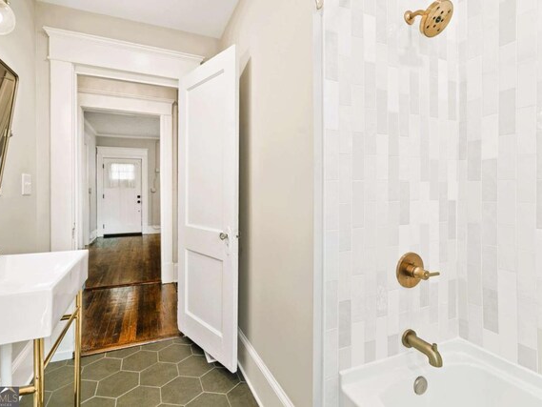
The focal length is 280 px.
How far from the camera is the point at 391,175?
1180mm

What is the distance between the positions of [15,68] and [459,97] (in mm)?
2461

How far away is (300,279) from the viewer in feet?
3.97

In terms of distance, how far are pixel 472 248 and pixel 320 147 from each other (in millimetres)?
867

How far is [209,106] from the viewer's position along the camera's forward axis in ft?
6.36

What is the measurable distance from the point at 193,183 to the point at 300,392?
4.86 feet

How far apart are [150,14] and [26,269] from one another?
2095mm

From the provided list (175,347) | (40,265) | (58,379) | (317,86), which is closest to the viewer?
(317,86)

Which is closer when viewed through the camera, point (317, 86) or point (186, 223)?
point (317, 86)

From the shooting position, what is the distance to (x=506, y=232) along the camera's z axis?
1.16 m

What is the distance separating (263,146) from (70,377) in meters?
1.89

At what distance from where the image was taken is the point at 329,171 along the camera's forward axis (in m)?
1.06

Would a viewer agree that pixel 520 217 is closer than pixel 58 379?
Yes

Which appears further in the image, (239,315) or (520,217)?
(239,315)

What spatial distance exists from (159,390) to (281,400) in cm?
80

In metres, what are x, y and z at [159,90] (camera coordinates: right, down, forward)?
(-1.31, -1.32, 3.22)

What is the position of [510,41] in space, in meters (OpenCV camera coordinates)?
(0.94, -0.64, 1.13)

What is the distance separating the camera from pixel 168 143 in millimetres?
3466

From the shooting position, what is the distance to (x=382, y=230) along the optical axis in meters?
1.17

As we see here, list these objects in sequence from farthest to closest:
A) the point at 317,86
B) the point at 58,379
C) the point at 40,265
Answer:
1. the point at 58,379
2. the point at 40,265
3. the point at 317,86

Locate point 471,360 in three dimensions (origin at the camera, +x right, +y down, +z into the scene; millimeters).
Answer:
(878, 692, 1256)

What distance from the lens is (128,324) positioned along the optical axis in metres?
2.40

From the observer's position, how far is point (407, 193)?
4.02ft
